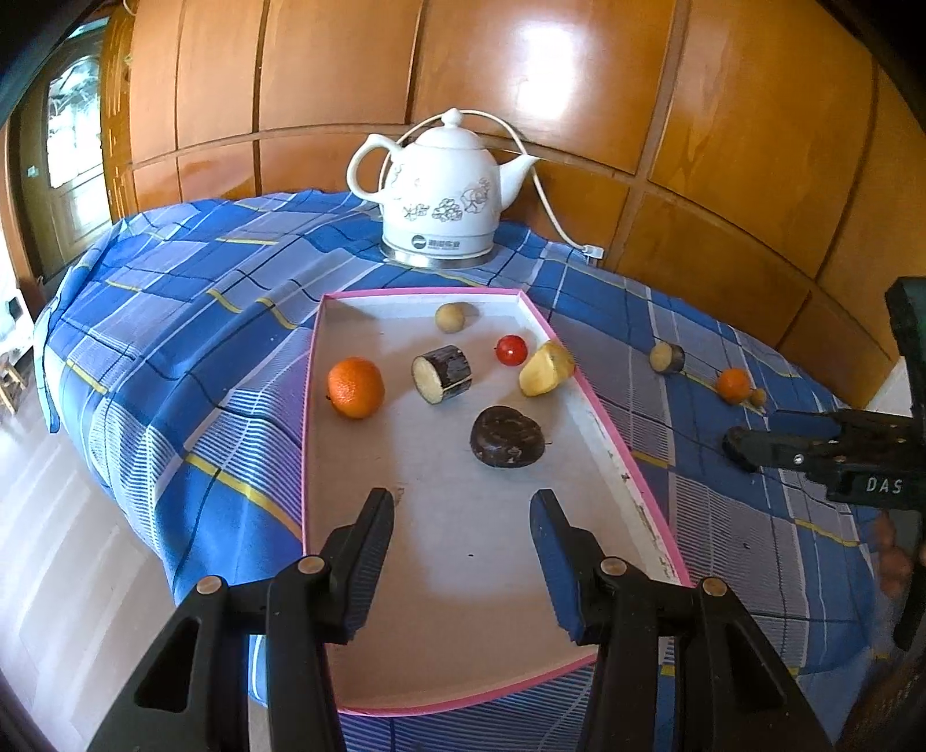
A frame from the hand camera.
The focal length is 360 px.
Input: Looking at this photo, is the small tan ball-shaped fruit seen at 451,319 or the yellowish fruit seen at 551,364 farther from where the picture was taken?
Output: The small tan ball-shaped fruit.
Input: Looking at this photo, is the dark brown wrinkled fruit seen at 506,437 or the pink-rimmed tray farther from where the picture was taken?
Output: The dark brown wrinkled fruit.
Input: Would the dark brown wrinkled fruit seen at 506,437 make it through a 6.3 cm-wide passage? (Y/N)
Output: Y.
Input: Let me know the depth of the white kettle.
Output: ~34.7 cm.
